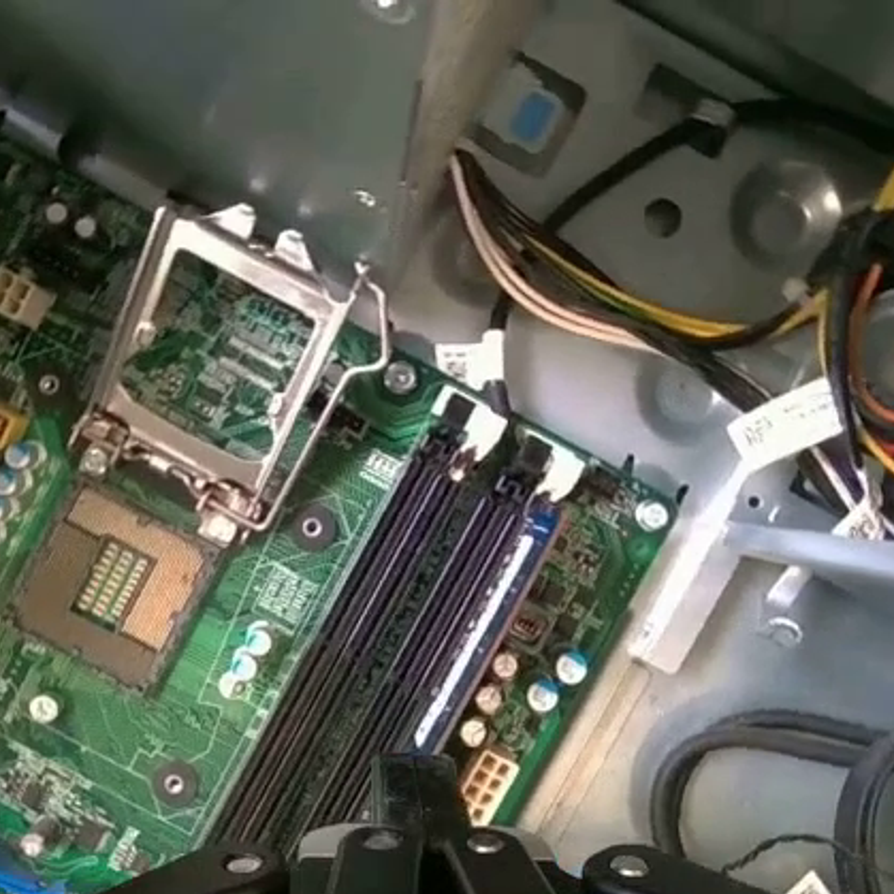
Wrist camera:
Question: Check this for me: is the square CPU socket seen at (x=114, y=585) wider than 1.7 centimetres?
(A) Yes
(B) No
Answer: (A)

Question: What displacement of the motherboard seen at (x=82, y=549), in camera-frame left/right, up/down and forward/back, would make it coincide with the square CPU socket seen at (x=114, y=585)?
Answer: right by 0.8 centimetres, down by 0.9 centimetres and forward by 0.2 centimetres

